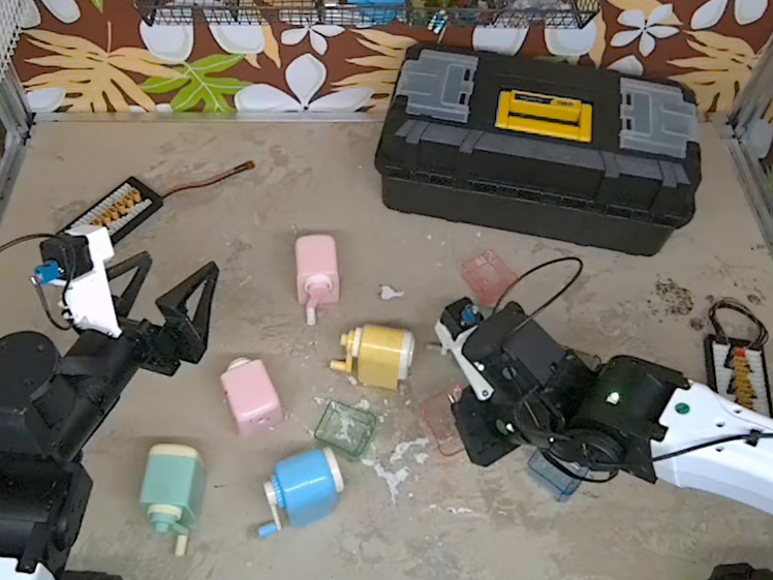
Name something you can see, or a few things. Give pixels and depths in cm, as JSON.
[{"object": "black plastic toolbox", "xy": [578, 151], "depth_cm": 95.1}, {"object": "clear pink tray", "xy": [488, 274], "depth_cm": 104.1}, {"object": "pink sharpener upright", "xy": [315, 253], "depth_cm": 97.2}]
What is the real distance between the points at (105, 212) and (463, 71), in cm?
54.3
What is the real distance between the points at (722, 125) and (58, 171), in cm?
107.8
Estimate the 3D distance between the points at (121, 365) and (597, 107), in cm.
69.3
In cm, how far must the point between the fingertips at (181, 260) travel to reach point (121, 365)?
12.0
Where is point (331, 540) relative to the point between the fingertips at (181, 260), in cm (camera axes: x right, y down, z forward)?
13.9, 31.7, 11.6
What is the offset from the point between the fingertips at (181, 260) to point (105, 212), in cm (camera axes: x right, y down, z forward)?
-18.8, -3.5, 37.3
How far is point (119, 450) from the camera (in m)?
0.891
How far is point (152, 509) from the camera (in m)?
0.788
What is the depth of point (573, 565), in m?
0.819
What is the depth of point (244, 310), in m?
1.012
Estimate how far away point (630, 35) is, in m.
1.154
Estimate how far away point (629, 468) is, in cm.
56.7
